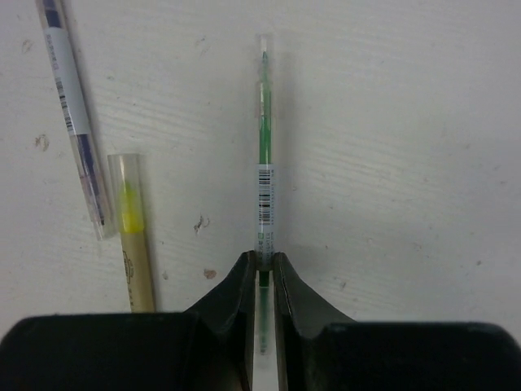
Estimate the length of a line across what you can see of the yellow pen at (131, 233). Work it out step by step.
Actual size ≈ 1.1 cm
Edge pixels: (120, 234), (144, 232)
Size in the image = √((144 − 120)² + (234 − 232)²) = 24 px
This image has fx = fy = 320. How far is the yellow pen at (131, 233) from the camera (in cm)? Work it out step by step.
Depth = focal length × actual size / size in the image = 320 × 1.1 / 24 = 14.7 cm
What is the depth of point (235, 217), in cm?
16.4
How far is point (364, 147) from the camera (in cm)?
15.7
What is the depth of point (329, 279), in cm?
16.7
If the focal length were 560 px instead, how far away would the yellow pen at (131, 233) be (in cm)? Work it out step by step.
Depth = focal length × actual size / size in the image = 560 × 1.1 / 24 = 25.7 cm
